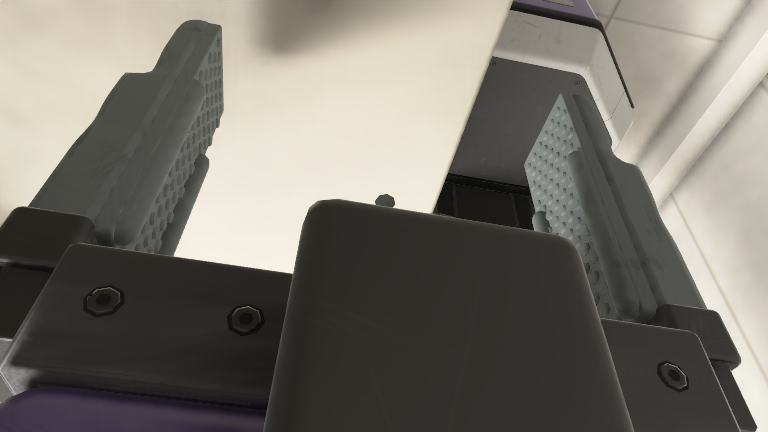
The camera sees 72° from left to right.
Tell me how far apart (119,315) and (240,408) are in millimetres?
19

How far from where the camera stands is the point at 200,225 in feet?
0.723

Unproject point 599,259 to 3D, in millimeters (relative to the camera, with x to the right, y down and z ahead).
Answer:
(45, 9, 110)

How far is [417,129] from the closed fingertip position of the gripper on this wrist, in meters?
0.030

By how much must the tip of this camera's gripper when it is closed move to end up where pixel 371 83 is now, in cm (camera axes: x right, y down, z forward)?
(-0.5, -0.9, 1.5)

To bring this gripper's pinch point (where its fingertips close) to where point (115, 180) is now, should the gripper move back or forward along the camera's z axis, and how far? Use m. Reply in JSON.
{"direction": "back", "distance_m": 0.061}

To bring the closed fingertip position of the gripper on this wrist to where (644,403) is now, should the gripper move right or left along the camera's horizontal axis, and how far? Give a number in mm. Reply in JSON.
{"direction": "right", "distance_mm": 34}

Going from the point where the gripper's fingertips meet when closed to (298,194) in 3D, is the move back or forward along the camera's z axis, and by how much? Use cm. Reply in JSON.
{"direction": "forward", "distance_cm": 5.1}

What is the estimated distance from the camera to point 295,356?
0.142 ft

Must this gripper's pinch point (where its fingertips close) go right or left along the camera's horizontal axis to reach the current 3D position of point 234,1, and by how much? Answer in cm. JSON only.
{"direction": "left", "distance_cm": 4.4}

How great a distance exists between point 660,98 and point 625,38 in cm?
18.3

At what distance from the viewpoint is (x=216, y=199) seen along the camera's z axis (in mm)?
209

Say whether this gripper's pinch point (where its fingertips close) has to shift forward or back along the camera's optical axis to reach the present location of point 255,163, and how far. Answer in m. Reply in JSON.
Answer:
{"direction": "forward", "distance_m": 0.041}

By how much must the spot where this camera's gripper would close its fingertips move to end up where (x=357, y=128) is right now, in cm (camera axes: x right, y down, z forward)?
(-1.0, 0.3, 2.8)

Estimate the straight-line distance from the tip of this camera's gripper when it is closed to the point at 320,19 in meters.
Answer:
0.031

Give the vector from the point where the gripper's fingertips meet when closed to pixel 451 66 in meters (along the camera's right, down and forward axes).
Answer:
(0.020, -0.013, 0.010)

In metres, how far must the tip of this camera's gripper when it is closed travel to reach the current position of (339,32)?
0.026

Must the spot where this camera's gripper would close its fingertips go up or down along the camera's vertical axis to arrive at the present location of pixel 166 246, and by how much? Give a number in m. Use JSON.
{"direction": "down", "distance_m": 0.040}

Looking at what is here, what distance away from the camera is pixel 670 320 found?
0.095 m
